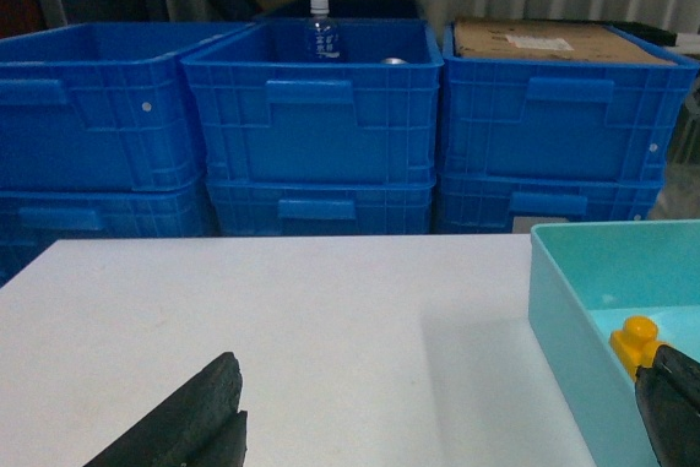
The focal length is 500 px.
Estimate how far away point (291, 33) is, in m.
0.923
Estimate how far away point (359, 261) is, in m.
0.598
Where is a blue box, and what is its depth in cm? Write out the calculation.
Location: (285, 118)
Endpoints: (197, 100), (436, 102)
Size in pixels = √((436 − 197)² + (102 − 100)²) = 239 px
Real size ≈ 29.2 cm
Distance from the camera = focal length × real size / size in pixels = 500 × 29.2 / 239 = 61.1 cm
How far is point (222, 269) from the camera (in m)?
0.581
